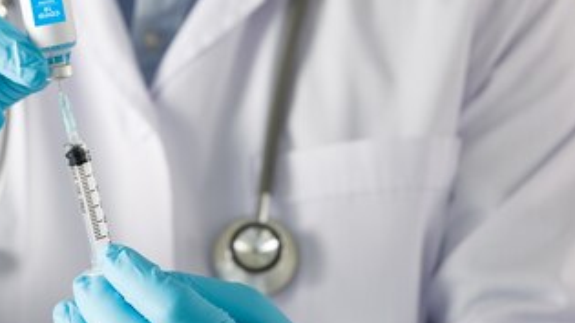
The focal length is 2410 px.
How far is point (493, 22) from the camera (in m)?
1.307
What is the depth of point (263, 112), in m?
1.259
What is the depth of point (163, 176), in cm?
122.5
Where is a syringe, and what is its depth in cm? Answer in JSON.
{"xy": [84, 185], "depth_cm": 108.0}
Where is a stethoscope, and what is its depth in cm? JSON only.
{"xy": [241, 238], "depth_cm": 121.8}
